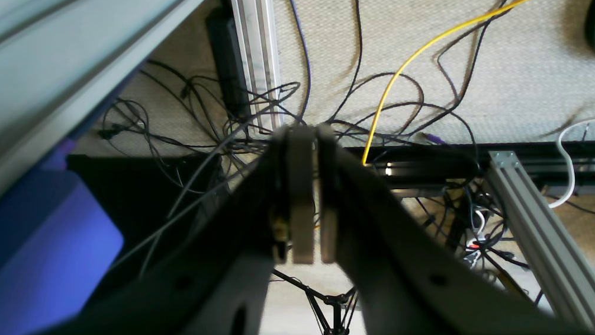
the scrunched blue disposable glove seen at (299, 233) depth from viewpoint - No scrunched blue disposable glove in view
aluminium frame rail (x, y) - (547, 246)
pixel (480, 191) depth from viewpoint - 755mm
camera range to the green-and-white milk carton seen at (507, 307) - Green-and-white milk carton not found
